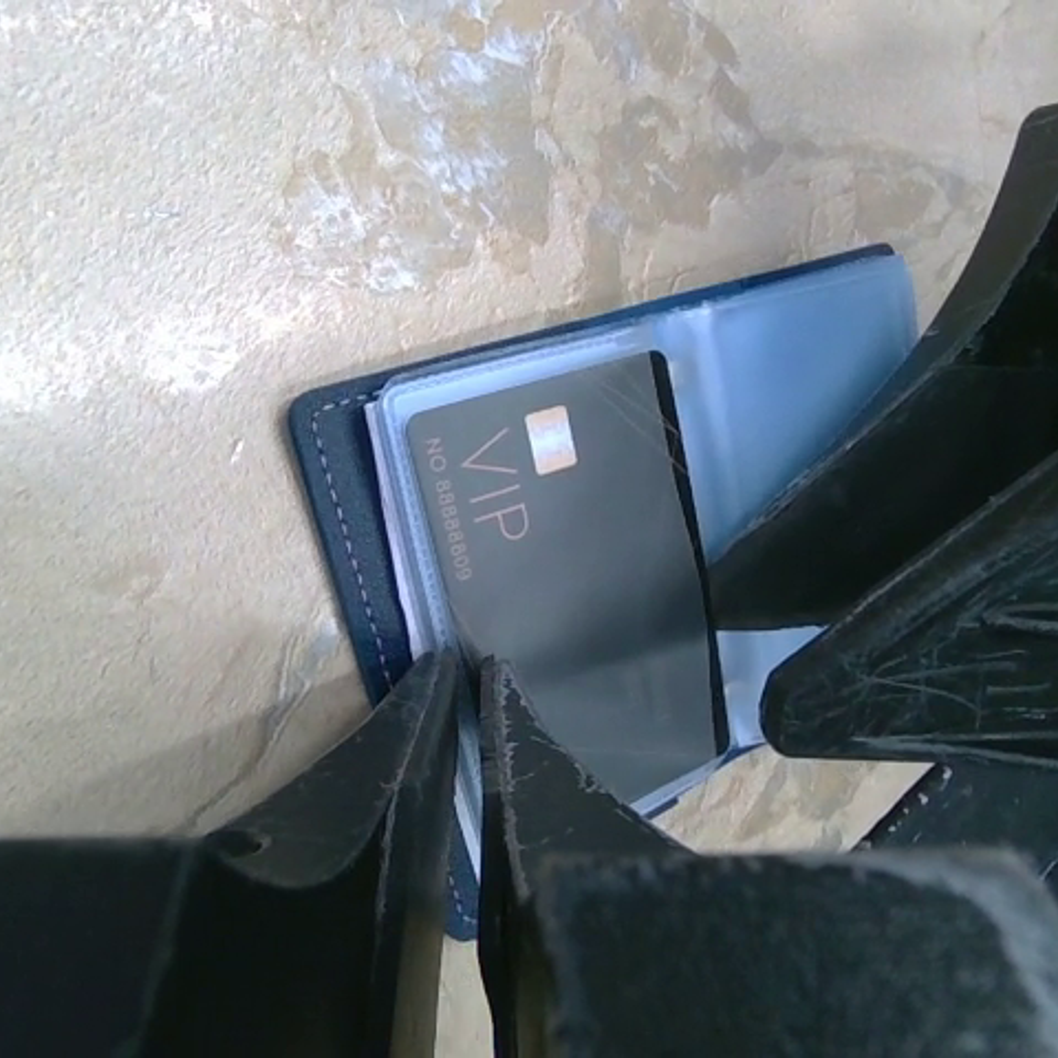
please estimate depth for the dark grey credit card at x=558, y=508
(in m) The dark grey credit card at x=558, y=508 sits about 0.155 m away.
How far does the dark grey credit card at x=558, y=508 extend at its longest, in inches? Looks like 3.2 in.
